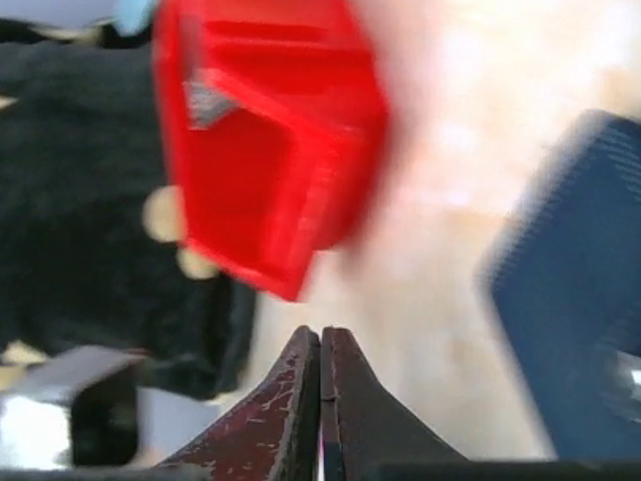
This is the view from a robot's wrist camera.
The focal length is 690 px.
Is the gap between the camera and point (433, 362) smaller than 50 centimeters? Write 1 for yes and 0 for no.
1

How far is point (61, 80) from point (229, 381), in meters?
0.297 meters.

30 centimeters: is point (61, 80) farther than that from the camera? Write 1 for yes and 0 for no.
1

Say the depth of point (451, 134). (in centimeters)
24.4 centimeters.

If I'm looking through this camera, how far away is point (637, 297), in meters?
0.139 meters.

